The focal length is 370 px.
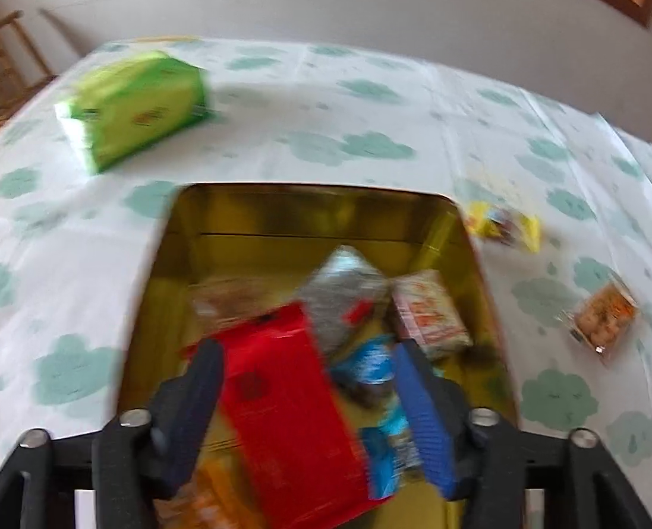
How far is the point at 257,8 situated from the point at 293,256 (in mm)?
1098

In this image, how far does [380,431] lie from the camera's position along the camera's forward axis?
0.16 metres

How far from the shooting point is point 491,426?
0.07m

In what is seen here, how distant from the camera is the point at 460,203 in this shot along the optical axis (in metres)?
0.29

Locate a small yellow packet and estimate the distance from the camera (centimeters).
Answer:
[504,224], 25.3 centimeters

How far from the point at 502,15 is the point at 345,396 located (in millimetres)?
1209

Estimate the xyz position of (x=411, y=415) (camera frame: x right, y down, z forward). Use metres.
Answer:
(0.024, 0.042, 0.094)

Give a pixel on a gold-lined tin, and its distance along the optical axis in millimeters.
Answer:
[311,200], 215 millimeters

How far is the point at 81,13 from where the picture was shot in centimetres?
92.4

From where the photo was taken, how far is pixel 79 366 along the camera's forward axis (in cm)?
17.7

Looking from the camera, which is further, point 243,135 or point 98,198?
point 243,135

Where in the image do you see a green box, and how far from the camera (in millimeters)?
(139,108), 267 millimeters

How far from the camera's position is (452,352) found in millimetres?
190

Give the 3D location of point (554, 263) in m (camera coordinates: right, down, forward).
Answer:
(0.190, 0.001, 0.261)

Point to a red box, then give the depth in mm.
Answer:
(293,420), 152 mm

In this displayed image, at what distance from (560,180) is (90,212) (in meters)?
0.46

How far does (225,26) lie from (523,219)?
1168 millimetres

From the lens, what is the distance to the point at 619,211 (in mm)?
321

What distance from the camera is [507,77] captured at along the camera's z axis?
3.328 feet

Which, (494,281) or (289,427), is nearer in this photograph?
(289,427)

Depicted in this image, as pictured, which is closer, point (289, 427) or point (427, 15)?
point (289, 427)
